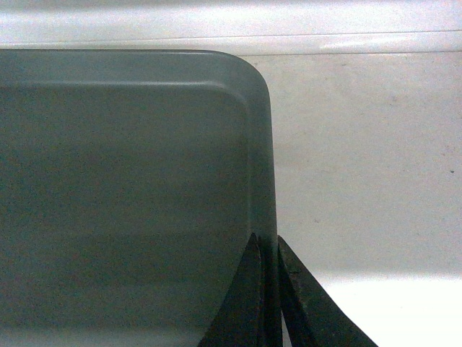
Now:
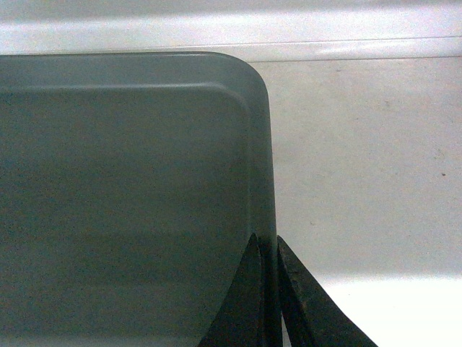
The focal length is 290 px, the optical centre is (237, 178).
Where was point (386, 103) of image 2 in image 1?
[392, 98]
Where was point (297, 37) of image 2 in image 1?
[302, 31]
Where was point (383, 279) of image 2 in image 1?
[389, 278]
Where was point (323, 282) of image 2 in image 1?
[326, 280]
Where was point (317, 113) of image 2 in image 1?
[322, 108]
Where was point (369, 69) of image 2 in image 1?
[376, 64]
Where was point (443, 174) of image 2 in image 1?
[452, 171]
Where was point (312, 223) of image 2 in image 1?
[316, 220]
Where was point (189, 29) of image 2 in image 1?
[191, 21]
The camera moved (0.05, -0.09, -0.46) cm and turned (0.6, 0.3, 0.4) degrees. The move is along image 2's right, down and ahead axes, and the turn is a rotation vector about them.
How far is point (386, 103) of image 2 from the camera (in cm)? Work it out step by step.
Same point in image 1: (392, 98)
Lens distortion: small
With the camera's turn undone = (392, 98) rotated by (-0.6, -0.3, -0.4) degrees = (389, 100)
Parallax in x = 389 - 386 = 3 px, too small to triangulate
Estimated depth ≈ 25.3 cm
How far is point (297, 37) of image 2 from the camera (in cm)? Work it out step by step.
Same point in image 1: (302, 31)
Lens distortion: small
With the camera's turn undone = (302, 31) rotated by (-0.6, -0.3, -0.4) degrees = (299, 35)
Parallax in x = 299 - 297 = 2 px, too small to triangulate
Estimated depth ≈ 27.4 cm
